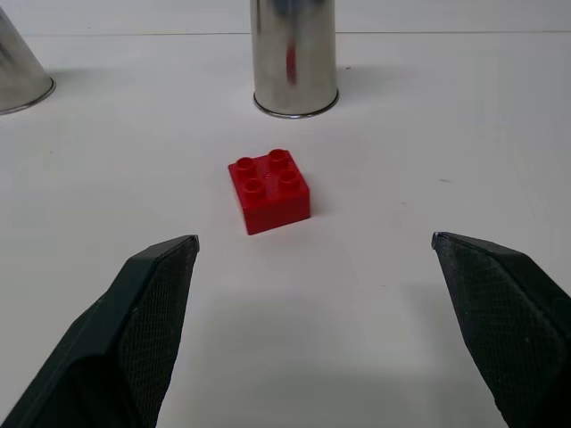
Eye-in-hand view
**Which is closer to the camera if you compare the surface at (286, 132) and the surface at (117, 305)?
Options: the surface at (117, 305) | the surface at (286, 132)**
the surface at (117, 305)

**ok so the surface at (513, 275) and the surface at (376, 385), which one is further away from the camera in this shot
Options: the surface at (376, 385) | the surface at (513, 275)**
the surface at (376, 385)

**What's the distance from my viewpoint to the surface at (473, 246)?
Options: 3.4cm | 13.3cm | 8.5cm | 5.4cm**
8.5cm

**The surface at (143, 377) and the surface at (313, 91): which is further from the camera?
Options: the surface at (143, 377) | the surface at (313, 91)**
the surface at (313, 91)

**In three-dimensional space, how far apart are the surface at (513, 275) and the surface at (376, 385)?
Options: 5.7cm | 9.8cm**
5.7cm

